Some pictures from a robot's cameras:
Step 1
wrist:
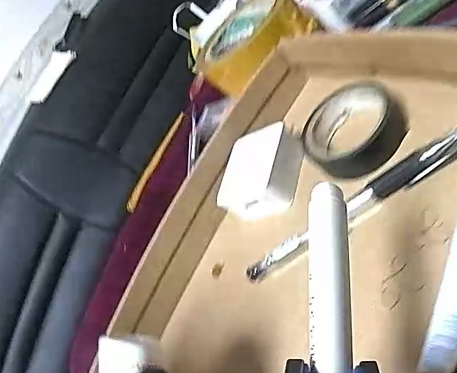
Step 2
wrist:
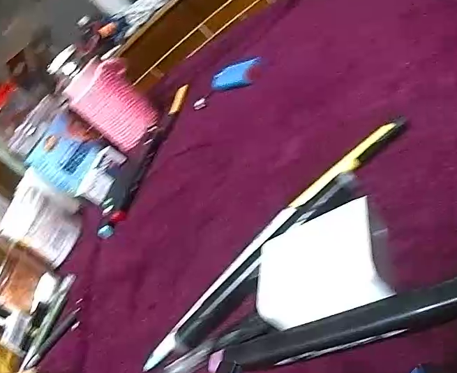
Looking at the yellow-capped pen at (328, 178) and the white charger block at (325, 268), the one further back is the yellow-capped pen.
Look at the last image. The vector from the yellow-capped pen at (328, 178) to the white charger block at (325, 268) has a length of 8.5 cm.
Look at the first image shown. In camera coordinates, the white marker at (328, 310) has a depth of 11.6 cm.
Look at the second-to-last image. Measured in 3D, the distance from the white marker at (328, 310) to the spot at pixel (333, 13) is 27.6 cm.
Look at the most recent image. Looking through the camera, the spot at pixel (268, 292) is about 19.4 cm away.
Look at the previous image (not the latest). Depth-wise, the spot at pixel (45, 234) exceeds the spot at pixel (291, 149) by 86.6 cm.
